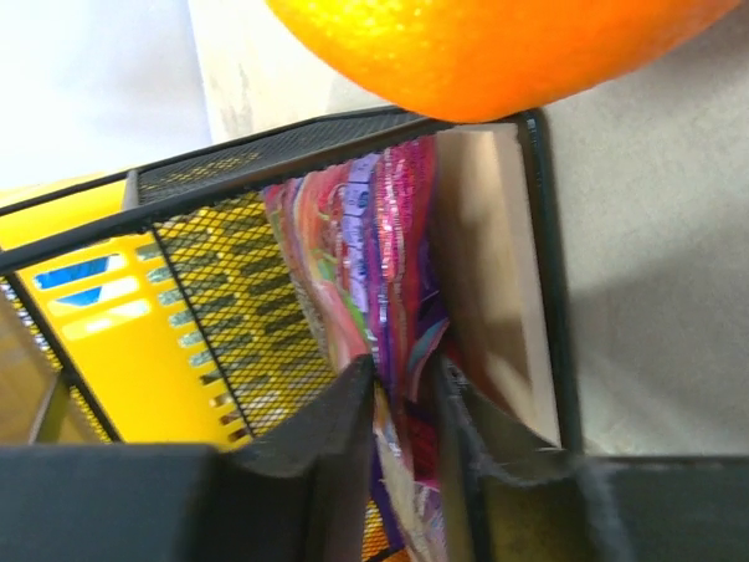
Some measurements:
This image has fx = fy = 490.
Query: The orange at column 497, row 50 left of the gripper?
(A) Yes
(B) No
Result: B
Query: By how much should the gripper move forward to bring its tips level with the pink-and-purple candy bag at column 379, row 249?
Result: 0.7 centimetres
